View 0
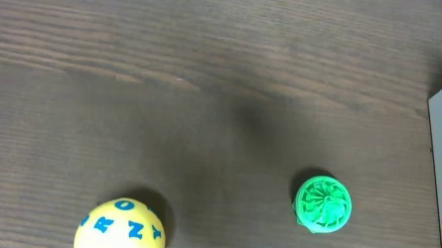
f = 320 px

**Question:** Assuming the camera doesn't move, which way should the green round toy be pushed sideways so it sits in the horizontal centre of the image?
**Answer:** left

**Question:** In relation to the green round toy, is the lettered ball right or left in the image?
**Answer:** left

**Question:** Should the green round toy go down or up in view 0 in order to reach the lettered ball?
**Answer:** down

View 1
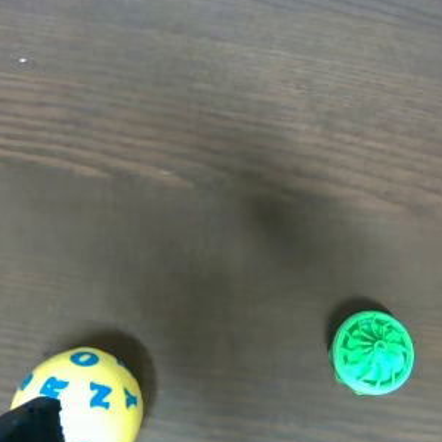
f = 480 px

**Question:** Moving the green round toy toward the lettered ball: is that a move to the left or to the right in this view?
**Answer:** left

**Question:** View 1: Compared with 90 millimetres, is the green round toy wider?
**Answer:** no

